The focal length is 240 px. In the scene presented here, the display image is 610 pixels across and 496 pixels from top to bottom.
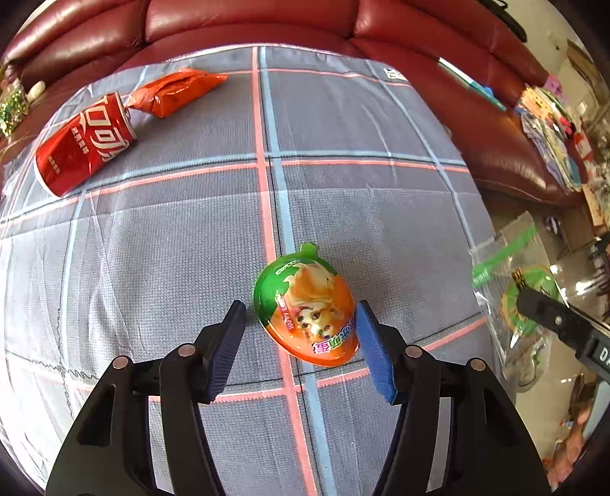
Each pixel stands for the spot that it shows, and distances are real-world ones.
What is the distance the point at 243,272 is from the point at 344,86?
24.4cm

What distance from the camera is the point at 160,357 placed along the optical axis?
110 millimetres

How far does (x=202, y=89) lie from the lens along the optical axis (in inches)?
7.40

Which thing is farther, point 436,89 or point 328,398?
point 436,89

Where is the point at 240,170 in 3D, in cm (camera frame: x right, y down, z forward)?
(-4.2, -5.7, 16.2)

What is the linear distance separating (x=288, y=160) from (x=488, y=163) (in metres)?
0.539

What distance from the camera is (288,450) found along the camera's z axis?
0.099 m

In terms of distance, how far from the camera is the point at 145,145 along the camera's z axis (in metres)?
0.163

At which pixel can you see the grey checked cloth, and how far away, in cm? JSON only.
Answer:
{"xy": [171, 237], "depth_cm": 13.8}

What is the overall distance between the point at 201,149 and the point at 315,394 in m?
0.192

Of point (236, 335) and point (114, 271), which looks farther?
point (114, 271)

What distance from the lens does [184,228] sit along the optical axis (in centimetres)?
14.1

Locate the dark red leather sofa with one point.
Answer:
(248,23)

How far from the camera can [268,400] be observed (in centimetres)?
11.0

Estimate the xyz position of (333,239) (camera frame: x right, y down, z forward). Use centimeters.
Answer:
(2.3, -0.6, 15.2)

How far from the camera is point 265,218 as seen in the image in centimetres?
15.1

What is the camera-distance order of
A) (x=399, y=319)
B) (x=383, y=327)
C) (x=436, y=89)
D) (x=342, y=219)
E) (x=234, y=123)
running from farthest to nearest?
(x=436, y=89), (x=234, y=123), (x=342, y=219), (x=399, y=319), (x=383, y=327)

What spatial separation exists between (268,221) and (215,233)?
0.036 m

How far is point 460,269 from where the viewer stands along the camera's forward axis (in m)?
0.158
